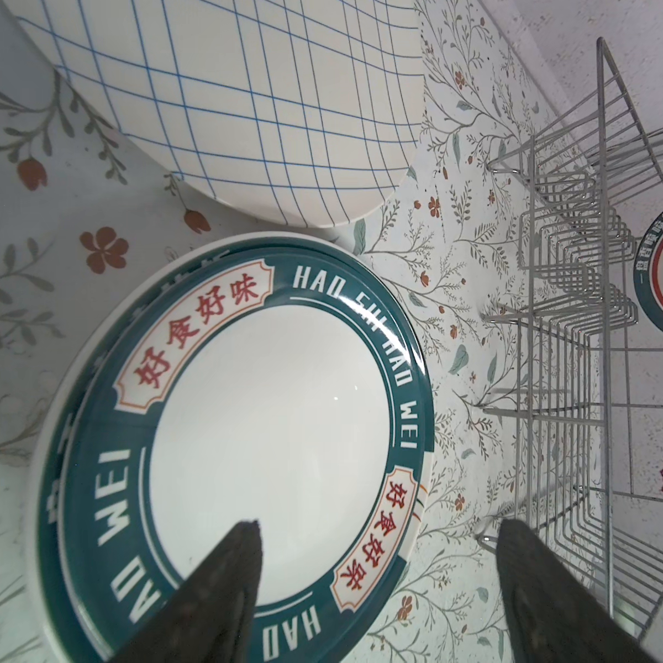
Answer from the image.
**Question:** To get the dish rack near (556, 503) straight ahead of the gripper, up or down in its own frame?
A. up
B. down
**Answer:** B

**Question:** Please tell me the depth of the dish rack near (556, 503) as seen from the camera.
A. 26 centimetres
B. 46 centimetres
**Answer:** B

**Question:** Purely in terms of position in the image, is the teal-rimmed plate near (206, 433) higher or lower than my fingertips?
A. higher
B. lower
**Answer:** A

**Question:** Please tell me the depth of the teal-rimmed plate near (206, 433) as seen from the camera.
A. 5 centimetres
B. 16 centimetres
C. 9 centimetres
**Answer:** B

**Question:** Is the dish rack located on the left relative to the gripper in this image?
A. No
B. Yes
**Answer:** A

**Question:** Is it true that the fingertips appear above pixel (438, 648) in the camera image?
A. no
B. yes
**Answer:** B

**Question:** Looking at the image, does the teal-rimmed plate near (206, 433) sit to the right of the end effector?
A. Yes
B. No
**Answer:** B

